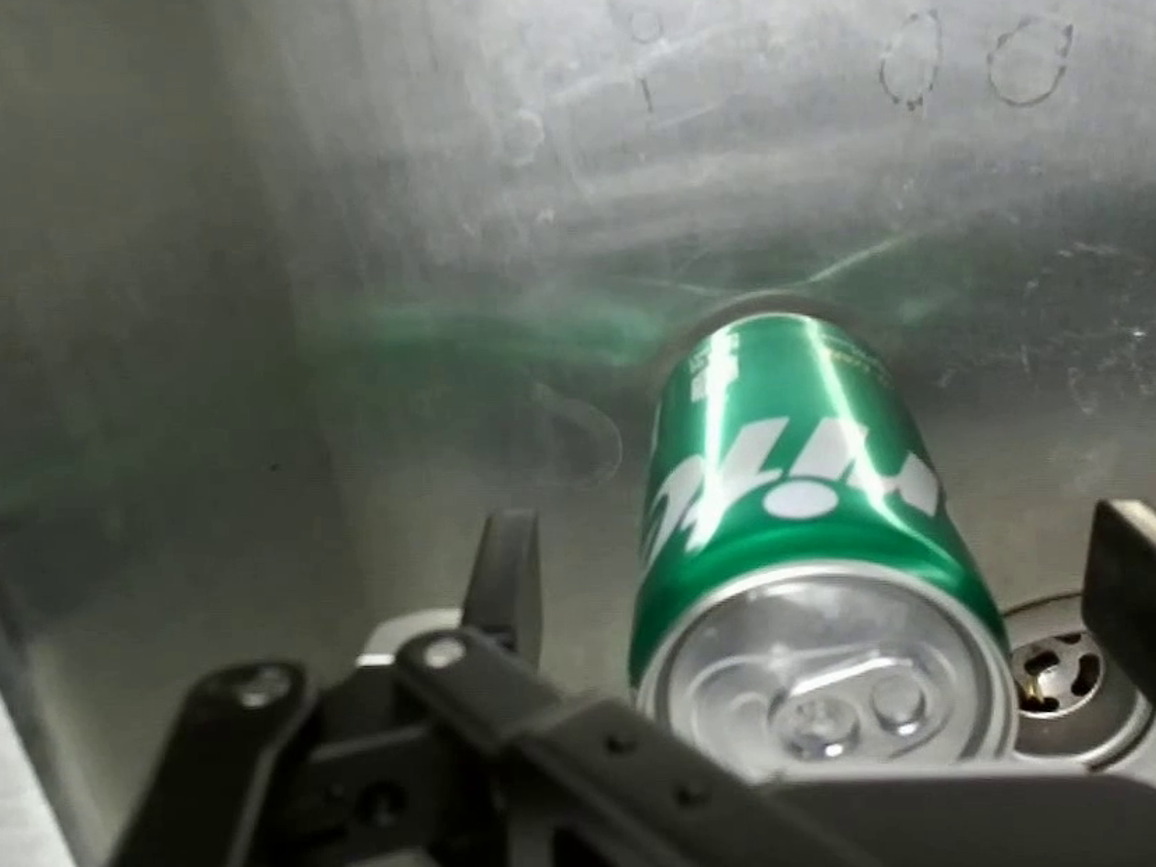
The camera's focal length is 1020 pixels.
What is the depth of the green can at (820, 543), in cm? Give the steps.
True span ≈ 4.7 cm
Edge pixels: (644, 569), (952, 525)
Apparent span = √((952 − 644)² + (569 − 525)²) = 311 px
Depth = focal length × true span / apparent span = 1020 × 4.7 / 311 = 15.4 cm
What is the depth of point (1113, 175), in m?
0.220
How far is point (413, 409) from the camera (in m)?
0.255
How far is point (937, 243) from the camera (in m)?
0.229
